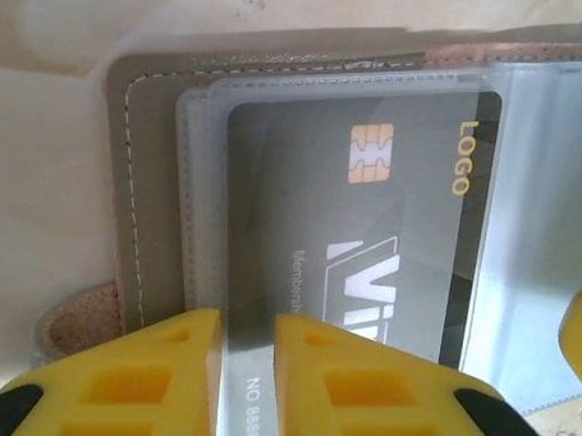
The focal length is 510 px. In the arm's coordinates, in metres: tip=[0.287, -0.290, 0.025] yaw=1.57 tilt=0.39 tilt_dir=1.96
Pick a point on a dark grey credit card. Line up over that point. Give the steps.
Dark grey credit card: pixel (356, 212)
Where the gripper would land: (239, 320)
Gap right in the image ≈ 0.024 m
Gap up in the image ≈ 0.020 m
Image right, in the arm's axes = (cos(yaw), sin(yaw)) = (cos(1.57), sin(1.57)) = (0.001, 1.000)
Image up, in the arm's axes = (-sin(yaw), cos(yaw)) = (-1.000, 0.001)
Move = gap right · image right + gap up · image up = 0.024 · (0.001, 1.000) + 0.020 · (-1.000, 0.001) = (-0.020, 0.024) m
New position = tip + move = (0.287, -0.290) + (-0.020, 0.024) = (0.267, -0.266) m
Length of the move = √((-0.020)² + 0.024²) = 0.031 m
Lined up already (within 0.02 m)? 0.031 ≥ 0.02, so no
